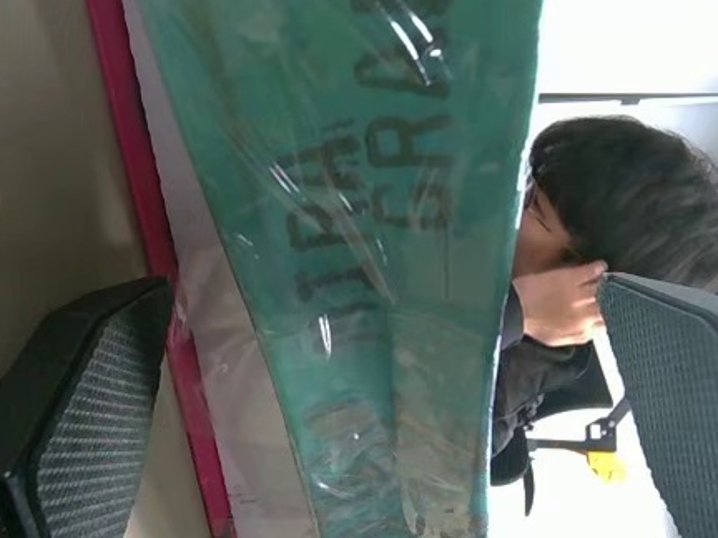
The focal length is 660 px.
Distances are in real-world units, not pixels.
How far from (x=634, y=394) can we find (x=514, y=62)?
0.056 meters

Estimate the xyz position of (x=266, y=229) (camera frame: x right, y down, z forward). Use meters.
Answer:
(-0.011, -0.005, 0.076)

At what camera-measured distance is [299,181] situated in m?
0.070

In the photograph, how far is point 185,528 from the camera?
130 millimetres

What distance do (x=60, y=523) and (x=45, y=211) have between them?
4.0 centimetres

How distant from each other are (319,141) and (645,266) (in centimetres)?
67.1

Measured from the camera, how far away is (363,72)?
6.3 centimetres

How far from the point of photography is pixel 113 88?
0.092 m

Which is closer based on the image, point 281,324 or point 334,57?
point 334,57

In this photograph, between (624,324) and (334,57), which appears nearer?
(334,57)

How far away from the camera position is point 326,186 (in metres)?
0.070

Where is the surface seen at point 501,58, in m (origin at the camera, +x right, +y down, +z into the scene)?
(0.013, -0.020, 0.062)

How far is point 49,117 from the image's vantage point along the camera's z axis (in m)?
0.083

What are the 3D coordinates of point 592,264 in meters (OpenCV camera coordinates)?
(0.245, -0.005, 0.702)

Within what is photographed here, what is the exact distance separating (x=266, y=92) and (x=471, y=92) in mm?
20

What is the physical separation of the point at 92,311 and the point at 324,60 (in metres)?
0.040

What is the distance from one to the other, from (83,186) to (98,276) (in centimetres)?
1.3

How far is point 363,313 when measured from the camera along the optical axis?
85 millimetres

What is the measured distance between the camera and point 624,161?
683 millimetres

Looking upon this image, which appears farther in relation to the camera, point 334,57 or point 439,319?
point 439,319

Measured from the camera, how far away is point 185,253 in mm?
103
